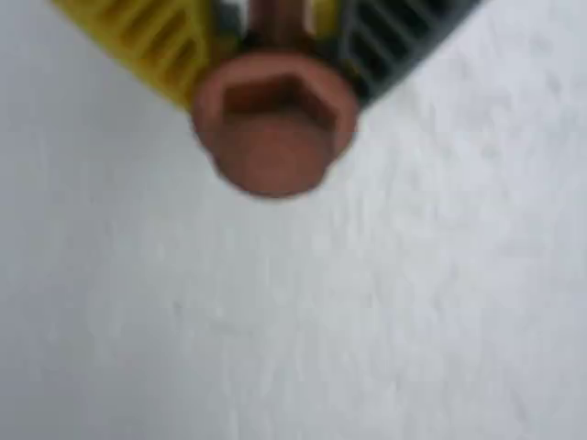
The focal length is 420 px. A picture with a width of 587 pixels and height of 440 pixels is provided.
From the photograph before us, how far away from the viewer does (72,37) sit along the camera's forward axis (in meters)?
0.225

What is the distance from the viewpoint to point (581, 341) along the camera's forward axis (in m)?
0.253

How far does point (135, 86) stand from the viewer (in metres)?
0.231

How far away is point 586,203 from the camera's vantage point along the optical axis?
0.236m

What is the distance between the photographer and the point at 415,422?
26.7cm

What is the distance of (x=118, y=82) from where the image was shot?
0.231 m

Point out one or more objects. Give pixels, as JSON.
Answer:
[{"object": "white mat", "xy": [275, 321]}, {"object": "copper bolt", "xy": [272, 124]}]

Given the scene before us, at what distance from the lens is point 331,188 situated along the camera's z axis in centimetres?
24.0
